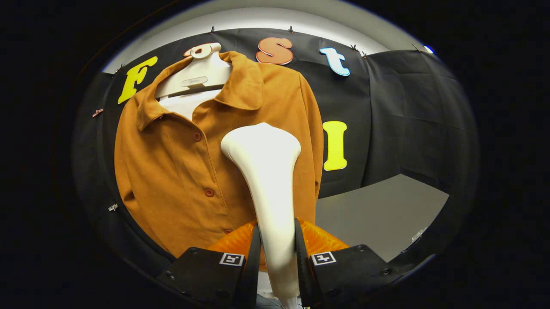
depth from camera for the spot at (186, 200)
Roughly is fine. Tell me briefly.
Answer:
Roughly 19 cm.
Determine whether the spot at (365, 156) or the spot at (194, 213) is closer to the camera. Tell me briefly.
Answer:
The spot at (194, 213) is closest.
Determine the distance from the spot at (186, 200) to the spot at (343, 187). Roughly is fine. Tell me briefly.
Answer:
Best guess: 96 cm.
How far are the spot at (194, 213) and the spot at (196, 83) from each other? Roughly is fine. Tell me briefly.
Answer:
It's about 26 cm.
